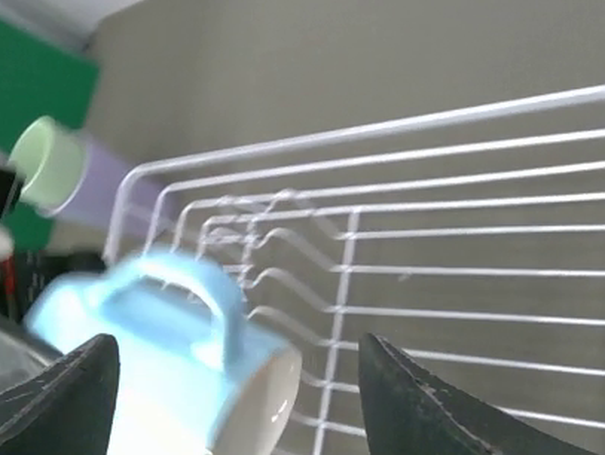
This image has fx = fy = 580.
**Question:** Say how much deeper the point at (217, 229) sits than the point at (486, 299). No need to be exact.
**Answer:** 0.17 metres

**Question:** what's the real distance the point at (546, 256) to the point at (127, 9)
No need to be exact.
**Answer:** 0.73 metres

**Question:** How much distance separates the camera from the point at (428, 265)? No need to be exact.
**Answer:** 0.45 metres

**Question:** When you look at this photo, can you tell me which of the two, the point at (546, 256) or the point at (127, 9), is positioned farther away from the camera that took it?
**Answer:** the point at (127, 9)

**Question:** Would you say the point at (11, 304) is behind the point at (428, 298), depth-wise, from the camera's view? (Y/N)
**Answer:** N

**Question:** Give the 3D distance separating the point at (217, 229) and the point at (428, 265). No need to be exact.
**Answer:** 0.23 metres

